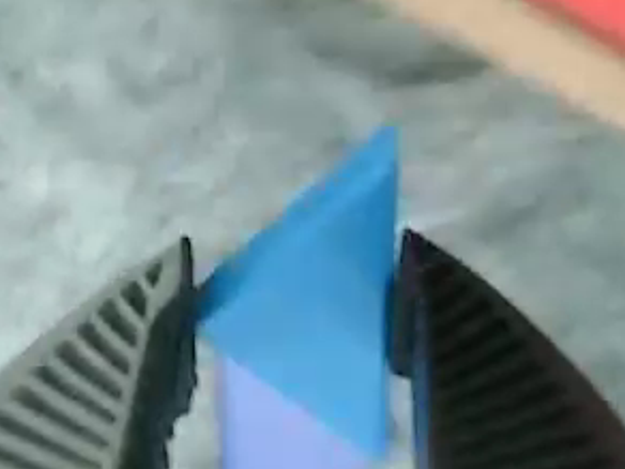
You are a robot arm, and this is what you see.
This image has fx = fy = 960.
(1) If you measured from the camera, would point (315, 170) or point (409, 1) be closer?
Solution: point (409, 1)
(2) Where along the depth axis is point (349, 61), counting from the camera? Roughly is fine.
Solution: about 162mm
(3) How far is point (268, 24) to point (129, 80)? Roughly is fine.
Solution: about 26mm
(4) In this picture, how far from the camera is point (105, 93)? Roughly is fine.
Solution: about 166mm
